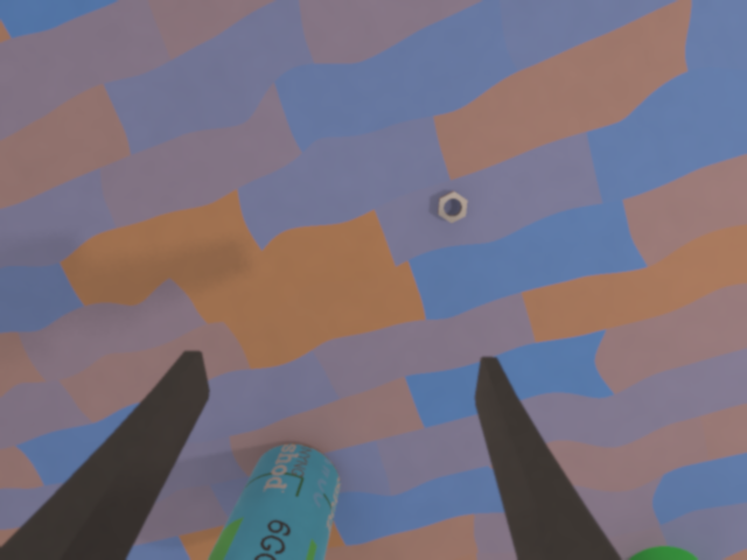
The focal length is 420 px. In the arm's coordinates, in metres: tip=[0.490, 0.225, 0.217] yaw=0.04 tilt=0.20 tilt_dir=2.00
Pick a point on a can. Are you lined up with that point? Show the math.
Can: at (283, 508)
Spot straight below the gripper: (381, 255)
Error right in the picture: about -0.053 m
Error up in the picture: about -0.143 m
Picture right, in the arm's axes = (cos(yaw), sin(yaw)) = (cos(0.04), sin(0.04)) = (0.999, 0.040)
Picture up, in the arm's axes = (-sin(yaw), cos(yaw)) = (-0.040, 0.999)
Move = error right * picture right + error up * picture up = -0.053 * (0.999, 0.040) + (-0.143) * (-0.040, 0.999) = (-0.047, -0.145) m
Goal = tip + move = (0.490, 0.225) + (-0.047, -0.145) = (0.443, 0.080) m
Length of the move = sqrt((-0.047)^2 + (-0.145)^2) = 0.152 m
Lined up (within 0.02 m)? 0.152 >= 0.02, so no
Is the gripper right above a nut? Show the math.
Nut: at (459, 214)
Spot straight below the gripper: (381, 255)
Error right in the picture: about 0.046 m
Error up in the picture: about 0.029 m
Picture right, in the arm's axes = (cos(yaw), sin(yaw)) = (cos(0.04), sin(0.04)) = (0.999, 0.040)
Picture up, in the arm's axes = (-sin(yaw), cos(yaw)) = (-0.040, 0.999)
Move = error right * picture right + error up * picture up = 0.046 * (0.999, 0.040) + 0.029 * (-0.040, 0.999) = (0.045, 0.031) m
Goal = tip + move = (0.490, 0.225) + (0.045, 0.031) = (0.535, 0.256) m
Length of the move = sqrt(0.045^2 + 0.031^2) = 0.055 m
Lined up (within 0.02 m)? 0.055 >= 0.02, so no
